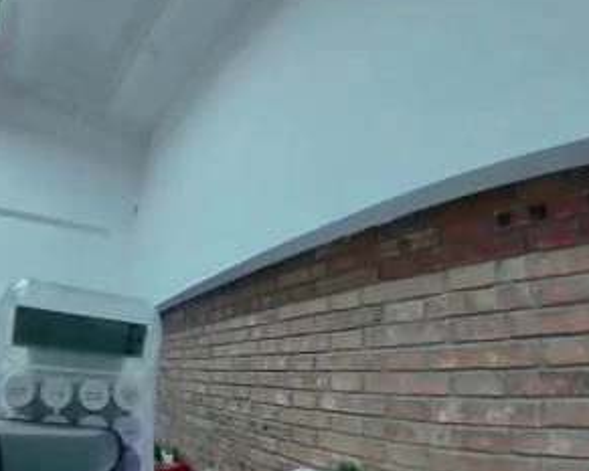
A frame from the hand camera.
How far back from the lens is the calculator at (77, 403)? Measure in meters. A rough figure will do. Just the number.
0.12

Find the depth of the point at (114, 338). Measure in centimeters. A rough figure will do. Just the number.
15

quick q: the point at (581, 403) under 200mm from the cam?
No

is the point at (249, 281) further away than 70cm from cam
Yes

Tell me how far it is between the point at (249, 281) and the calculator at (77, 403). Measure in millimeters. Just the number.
1105

